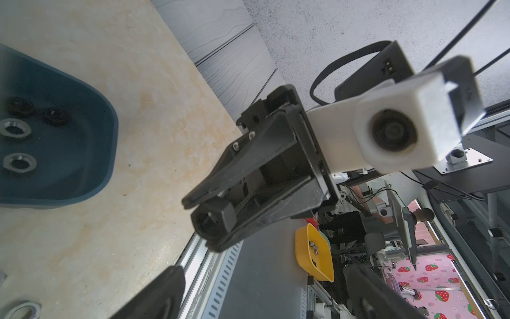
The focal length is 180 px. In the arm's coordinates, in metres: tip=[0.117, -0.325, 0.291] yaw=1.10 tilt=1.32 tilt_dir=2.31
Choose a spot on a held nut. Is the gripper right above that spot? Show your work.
Held nut: at (212, 221)
Going straight down, the gripper lands at: (86, 299)
Error right in the picture ≈ -0.030 m, after correcting for the viewing angle (in raw pixels, the point is right of the landing spot)
Error up in the picture ≈ 0.017 m
Picture right, in the arm's axes = (cos(yaw), sin(yaw)) = (cos(1.10), sin(1.10)) = (0.454, 0.891)
Picture up, in the arm's axes = (-sin(yaw), cos(yaw)) = (-0.891, 0.454)
Move = error right × picture right + error up × picture up = -0.030 × (0.454, 0.891) + 0.017 × (-0.891, 0.454) = (-0.029, -0.019) m
Goal = tip + move = (0.117, -0.325) + (-0.029, -0.019) = (0.088, -0.344) m
Distance to move = √((-0.029)² + (-0.019)²) = 0.035 m
Lined up (within 0.02 m)? 0.035 ≥ 0.02, so no
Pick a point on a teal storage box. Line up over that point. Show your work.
Teal storage box: at (91, 116)
Going straight down, the gripper lands at: (86, 299)
Error right in the picture ≈ -0.105 m, after correcting for the viewing angle (in raw pixels, the point is right of the landing spot)
Error up in the picture ≈ 0.202 m
Picture right, in the arm's axes = (cos(yaw), sin(yaw)) = (cos(1.10), sin(1.10)) = (0.454, 0.891)
Picture up, in the arm's axes = (-sin(yaw), cos(yaw)) = (-0.891, 0.454)
Move = error right × picture right + error up × picture up = -0.105 × (0.454, 0.891) + 0.202 × (-0.891, 0.454) = (-0.228, -0.002) m
Goal = tip + move = (0.117, -0.325) + (-0.228, -0.002) = (-0.111, -0.327) m
Distance to move = √((-0.228)² + (-0.002)²) = 0.228 m
Already lined up (within 0.02 m)? 0.228 ≥ 0.02, so no
